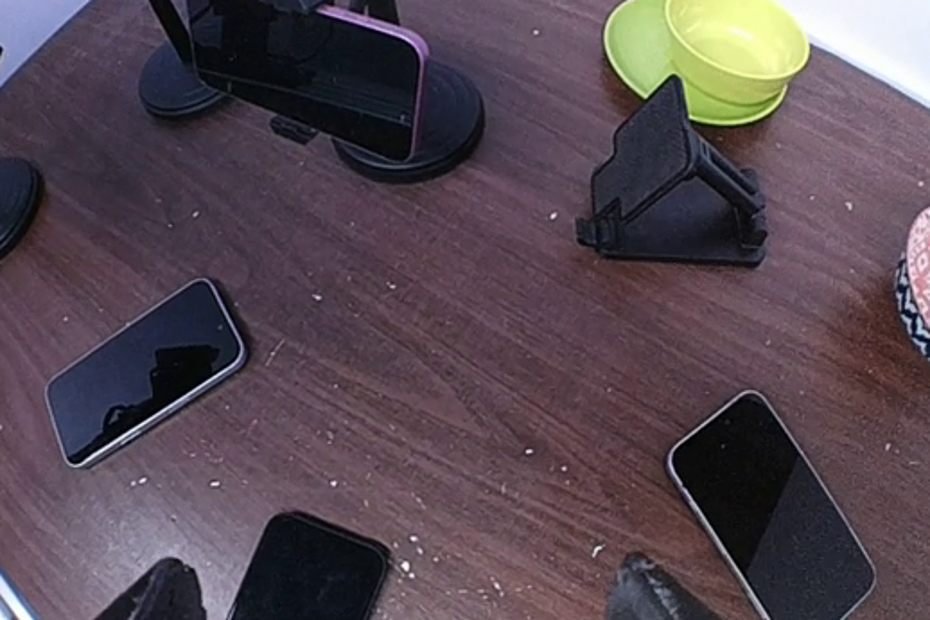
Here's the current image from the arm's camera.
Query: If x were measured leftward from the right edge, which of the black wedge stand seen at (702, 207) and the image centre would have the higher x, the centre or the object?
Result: the centre
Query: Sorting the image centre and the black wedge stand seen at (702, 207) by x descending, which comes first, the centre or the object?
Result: the object
